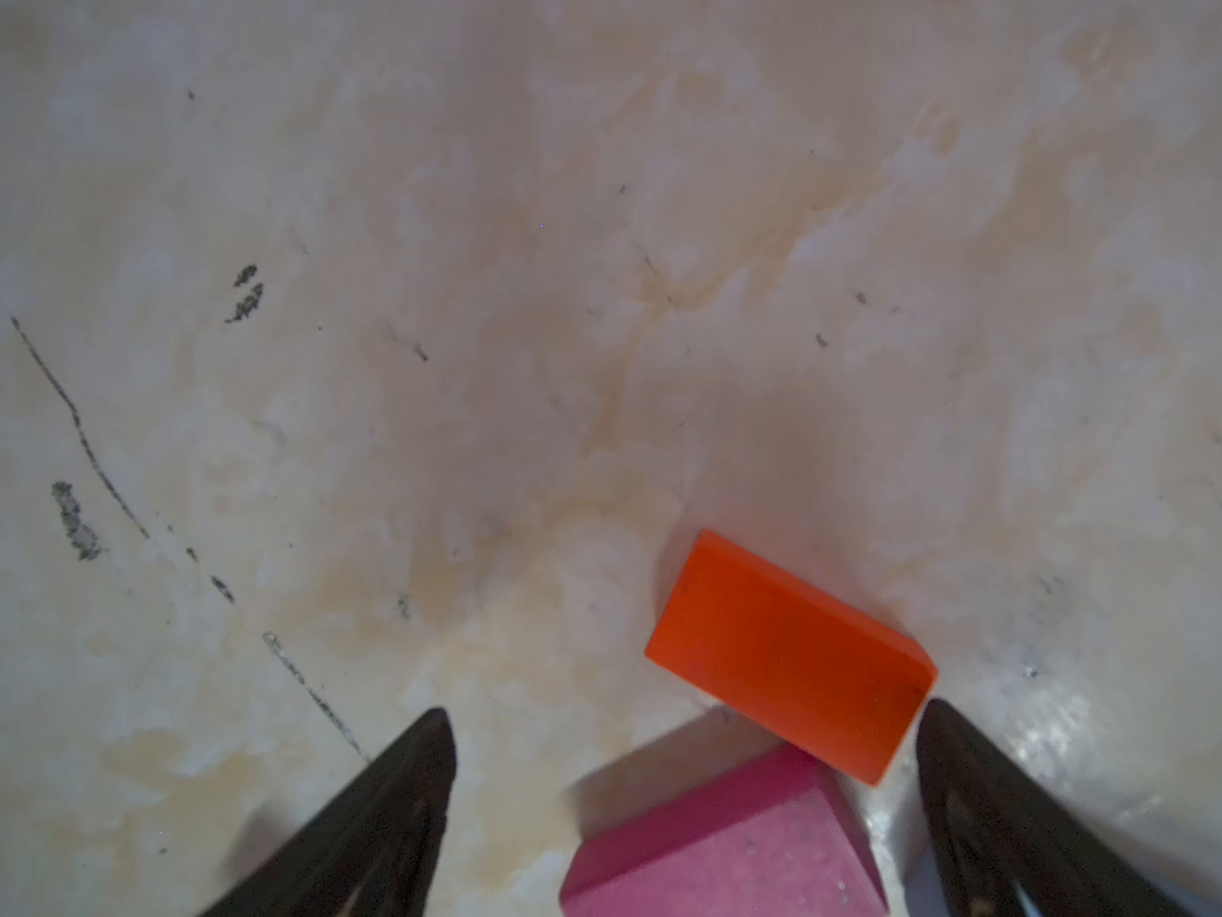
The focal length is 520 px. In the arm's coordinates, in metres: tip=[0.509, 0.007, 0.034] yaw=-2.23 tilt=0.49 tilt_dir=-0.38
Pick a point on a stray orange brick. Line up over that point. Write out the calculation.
Stray orange brick: at (790, 656)
Spot straight below the gripper: (691, 691)
Gap right in the picture ~ 0.020 m
Gap up in the picture ~ 0.013 m
Picture right, in the arm's axes = (cos(yaw), sin(yaw)) = (cos(-2.23), sin(-2.23)) = (-0.612, -0.790)
Picture up, in the arm's axes = (-sin(yaw), cos(yaw)) = (0.790, -0.612)
Move = gap right * picture right + gap up * picture up = 0.020 * (-0.612, -0.790) + 0.013 * (0.790, -0.612) = (-0.002, -0.024) m
Target = tip + move = (0.509, 0.007) + (-0.002, -0.024) = (0.507, -0.017) m
Distance to move = sqrt((-0.002)**2 + (-0.024)**2) = 0.024 m
Already lined up (within 0.02 m)? 0.024 >= 0.02, so no
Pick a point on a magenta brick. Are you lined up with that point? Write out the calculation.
Magenta brick: at (723, 859)
Spot straight below the gripper: (691, 691)
Gap right in the picture ~ 0.008 m
Gap up in the picture ~ -0.024 m
Picture right, in the arm's axes = (cos(yaw), sin(yaw)) = (cos(-2.23), sin(-2.23)) = (-0.612, -0.790)
Picture up, in the arm's axes = (-sin(yaw), cos(yaw)) = (0.790, -0.612)
Move = gap right * picture right + gap up * picture up = 0.008 * (-0.612, -0.790) + (-0.024) * (0.790, -0.612) = (-0.024, 0.008) m
Target = tip + move = (0.509, 0.007) + (-0.024, 0.008) = (0.485, 0.015) m
Distance to move = sqrt((-0.024)**2 + 0.008**2) = 0.025 m
Lined up (within 0.02 m)? 0.025 >= 0.02, so no
